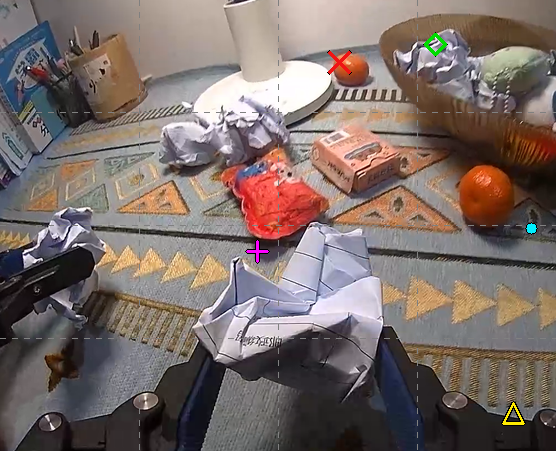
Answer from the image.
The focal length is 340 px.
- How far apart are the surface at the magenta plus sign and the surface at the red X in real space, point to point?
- 246 mm
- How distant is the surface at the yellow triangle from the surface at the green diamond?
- 253 mm
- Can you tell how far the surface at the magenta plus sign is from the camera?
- 226 mm
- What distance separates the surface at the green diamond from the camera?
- 216 mm
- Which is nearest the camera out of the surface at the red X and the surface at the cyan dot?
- the surface at the cyan dot
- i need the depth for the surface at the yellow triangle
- 117 mm
